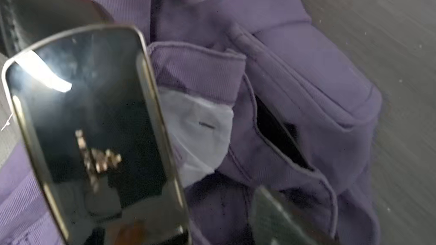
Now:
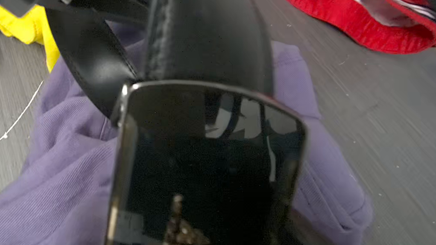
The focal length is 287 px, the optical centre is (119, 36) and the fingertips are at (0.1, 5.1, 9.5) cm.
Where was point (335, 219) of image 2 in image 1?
[332, 120]
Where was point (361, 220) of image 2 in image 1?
[364, 115]
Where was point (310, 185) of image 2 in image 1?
[298, 92]
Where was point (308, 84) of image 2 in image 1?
out of view
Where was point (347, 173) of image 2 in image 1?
[346, 69]
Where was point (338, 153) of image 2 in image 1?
[335, 52]
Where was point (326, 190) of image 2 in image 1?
[317, 93]
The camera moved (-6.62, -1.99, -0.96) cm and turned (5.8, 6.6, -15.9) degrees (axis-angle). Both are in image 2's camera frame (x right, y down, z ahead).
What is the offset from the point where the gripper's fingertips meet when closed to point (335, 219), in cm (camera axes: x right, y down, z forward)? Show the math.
Same point in image 1: (332, 120)
Lens distortion: small
With the camera's turn undone = (332, 120) rotated by (-5.8, -6.6, 15.9) degrees = (260, 195)
Shift in x = 260 - 335 = -75 px
Pixels from centre = 260 - 119 = 141 px
Depth = (focal length · move right - pixels from centre · move ahead) / shift = (287 · (-6.62) - 141 · (-0.96)) / (-75) = (-1899.94 - (-135.36)) / (-75) = -1764.58 / (-75) = 23.5 cm
Right of the camera ≈ 17.8 cm
Down from the camera ≈ 14.0 cm
From the fingertips = (right, down, depth) - fingertips = (17.8, 14.0, 23.5) - (0.1, 5.1, 9.5) = (17.7, 8.9, 14.0) cm
Is that point where the fingertips would close? no
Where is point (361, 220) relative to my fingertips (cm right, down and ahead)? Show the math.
Same point in image 1: (364, 115)
Lens distortion: small
With the camera's turn undone = (364, 115) rotated by (-5.8, -6.6, 15.9) degrees = (288, 197)
Shift in x = 288 - 361 = -73 px
Pixels from centre = 288 - 119 = 169 px
Depth = (focal length · move right - pixels from centre · move ahead) / shift = (287 · (-6.62) - 169 · (-0.96)) / (-73) = (-1899.94 - (-162.24)) / (-73) = -1737.7 / (-73) = 23.8 cm
Right of the camera ≈ 20.1 cm
Down from the camera ≈ 14.3 cm
From the fingertips = (right, down, depth) - fingertips = (20.1, 14.3, 23.8) - (0.1, 5.1, 9.5) = (20.0, 9.2, 14.3) cm
Is that point where the fingertips would close? no
